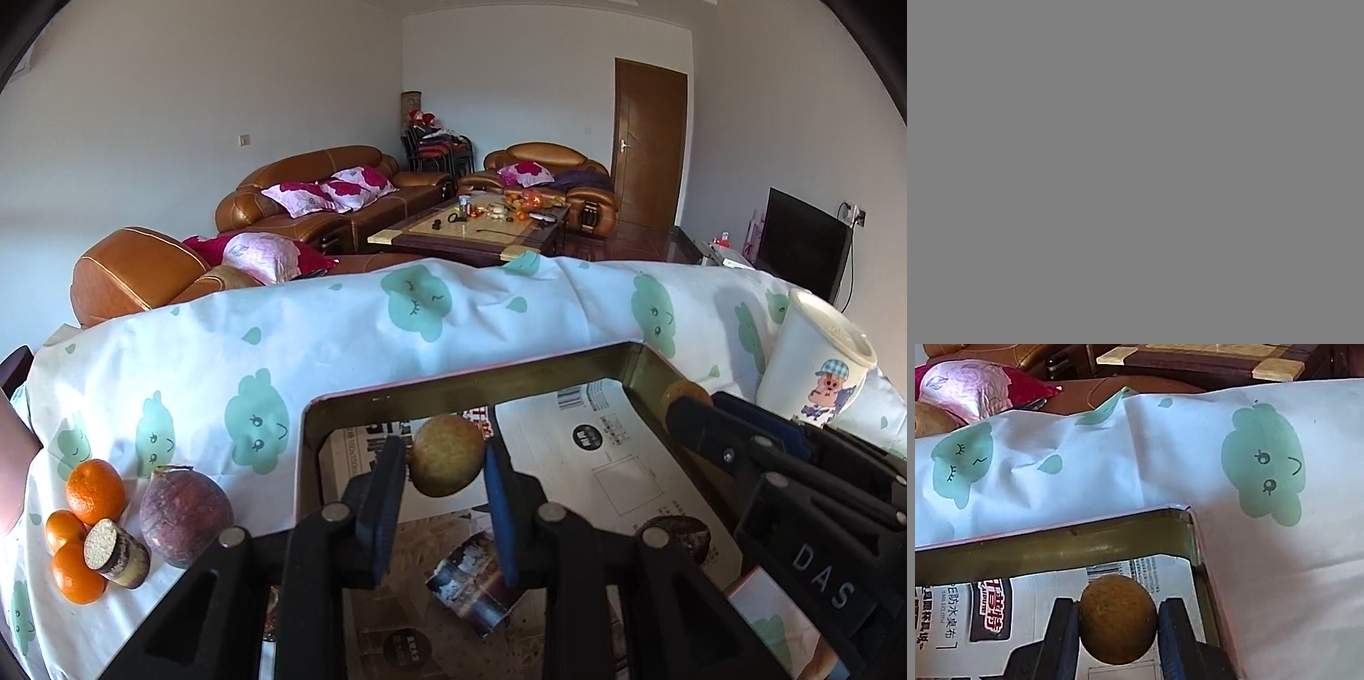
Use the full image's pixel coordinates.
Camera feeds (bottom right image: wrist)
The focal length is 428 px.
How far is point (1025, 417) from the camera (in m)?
0.284
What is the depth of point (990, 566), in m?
0.214
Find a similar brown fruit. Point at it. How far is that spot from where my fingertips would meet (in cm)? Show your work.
Where the fingertips would meet: pixel (1118, 618), depth: about 12.9 cm
Similar brown fruit: pixel (1117, 618), depth: about 11.4 cm
Forward = object depth - fingertip depth = 11.4 - 12.9 = -1.5 cm
Right of the fingertips: about 0.0 cm
Down from the fingertips: about -0.4 cm
Straight-line distance = sqrt(forward^2 + right^2 + down^2) = sqrt((-1.5)^2 + 0.0^2 + (-0.4)^2) = 1.6 cm
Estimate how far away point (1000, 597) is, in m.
0.217
